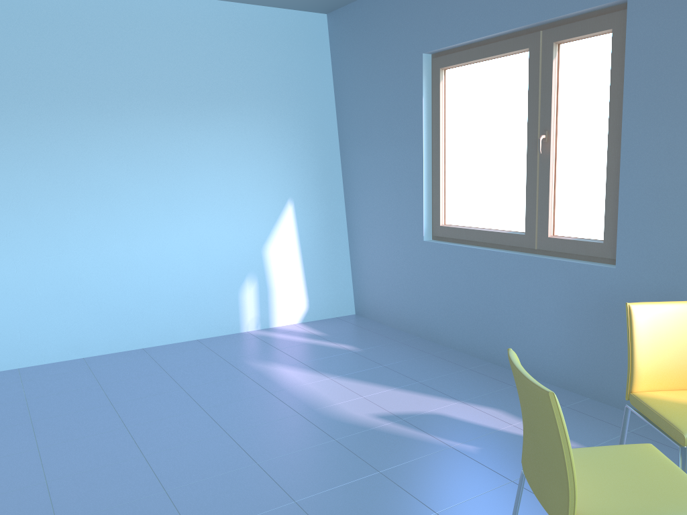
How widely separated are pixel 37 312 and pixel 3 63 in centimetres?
159

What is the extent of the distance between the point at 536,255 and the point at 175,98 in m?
2.72

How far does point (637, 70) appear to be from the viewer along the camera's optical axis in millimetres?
2738

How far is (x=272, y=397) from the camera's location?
128 inches

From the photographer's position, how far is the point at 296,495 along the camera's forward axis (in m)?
2.28

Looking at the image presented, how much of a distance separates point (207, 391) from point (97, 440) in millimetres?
702

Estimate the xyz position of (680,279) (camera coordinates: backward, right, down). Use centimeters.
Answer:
(-266, 151, 10)

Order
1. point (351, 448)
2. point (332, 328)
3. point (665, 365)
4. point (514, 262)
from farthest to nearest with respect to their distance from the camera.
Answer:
1. point (332, 328)
2. point (514, 262)
3. point (351, 448)
4. point (665, 365)

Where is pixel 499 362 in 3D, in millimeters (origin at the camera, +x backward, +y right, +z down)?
(-3669, 962, 648)

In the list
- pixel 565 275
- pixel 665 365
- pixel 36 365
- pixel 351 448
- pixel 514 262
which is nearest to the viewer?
pixel 665 365

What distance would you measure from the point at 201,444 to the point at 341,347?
1569 millimetres

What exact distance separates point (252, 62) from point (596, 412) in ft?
11.3

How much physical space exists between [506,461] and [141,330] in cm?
274

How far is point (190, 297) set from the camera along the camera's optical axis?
4349 millimetres

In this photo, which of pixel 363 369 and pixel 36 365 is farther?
pixel 36 365

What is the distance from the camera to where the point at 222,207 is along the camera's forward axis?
4.46 meters

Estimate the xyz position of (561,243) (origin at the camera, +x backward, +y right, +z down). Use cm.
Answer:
(-325, 119, -8)

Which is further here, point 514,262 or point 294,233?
point 294,233

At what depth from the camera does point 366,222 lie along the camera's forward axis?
4761 mm

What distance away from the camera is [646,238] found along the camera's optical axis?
9.13 feet

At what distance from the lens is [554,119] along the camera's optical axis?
3.23 metres

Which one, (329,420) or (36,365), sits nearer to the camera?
(329,420)

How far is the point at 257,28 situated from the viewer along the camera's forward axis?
4.63 meters
